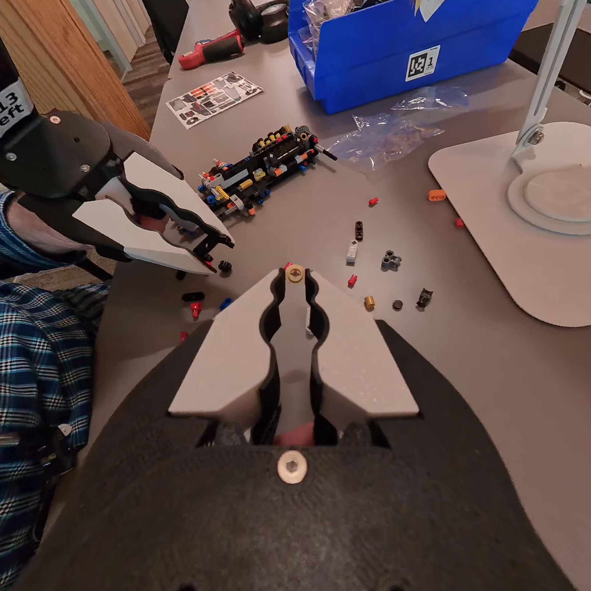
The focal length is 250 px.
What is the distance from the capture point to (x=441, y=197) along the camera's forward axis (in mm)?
256

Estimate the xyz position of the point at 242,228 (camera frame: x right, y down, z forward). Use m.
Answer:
(-0.062, -0.079, 0.292)

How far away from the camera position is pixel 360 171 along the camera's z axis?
11.94 inches

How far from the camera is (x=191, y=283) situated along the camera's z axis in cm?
26.5

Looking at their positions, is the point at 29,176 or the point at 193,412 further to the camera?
the point at 29,176

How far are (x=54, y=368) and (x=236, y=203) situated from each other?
22.7 centimetres

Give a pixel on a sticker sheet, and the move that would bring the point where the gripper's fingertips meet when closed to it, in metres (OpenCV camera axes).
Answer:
(213,97), offset (-0.161, -0.374, 0.334)

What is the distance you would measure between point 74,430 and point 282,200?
296 mm

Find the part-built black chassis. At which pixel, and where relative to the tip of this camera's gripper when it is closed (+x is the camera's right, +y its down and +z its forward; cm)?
(259, 170), offset (-4.7, -14.4, 16.3)

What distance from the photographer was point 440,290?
21.1cm

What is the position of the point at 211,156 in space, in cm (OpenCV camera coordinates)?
(-13.0, -21.4, 38.2)

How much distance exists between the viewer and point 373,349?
81mm

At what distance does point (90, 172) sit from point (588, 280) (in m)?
0.382

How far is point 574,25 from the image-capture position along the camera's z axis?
174 millimetres

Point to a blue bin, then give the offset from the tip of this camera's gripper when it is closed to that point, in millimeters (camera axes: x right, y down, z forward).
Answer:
(400, 48), offset (134, -303, 166)

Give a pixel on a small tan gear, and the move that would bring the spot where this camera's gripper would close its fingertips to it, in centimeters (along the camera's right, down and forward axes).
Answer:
(295, 275), offset (0.0, 0.2, 0.2)

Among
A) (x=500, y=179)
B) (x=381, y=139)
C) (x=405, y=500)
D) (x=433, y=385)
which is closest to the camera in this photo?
(x=405, y=500)

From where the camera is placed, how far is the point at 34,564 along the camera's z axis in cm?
4.1

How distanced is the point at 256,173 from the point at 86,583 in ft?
1.123

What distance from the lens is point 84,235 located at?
0.573 feet
